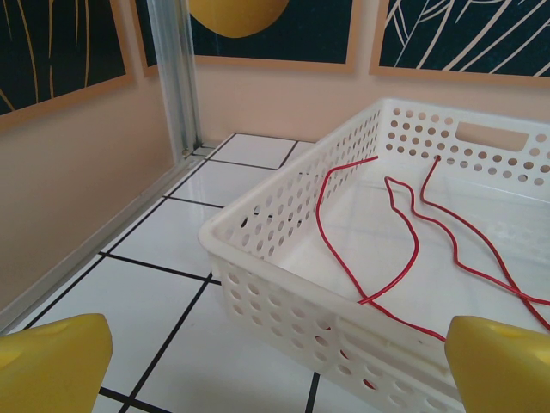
distance gripper fingertips→the white basket seen at column 287, row 290?
A) 3 centimetres B) 7 centimetres
Answer: B
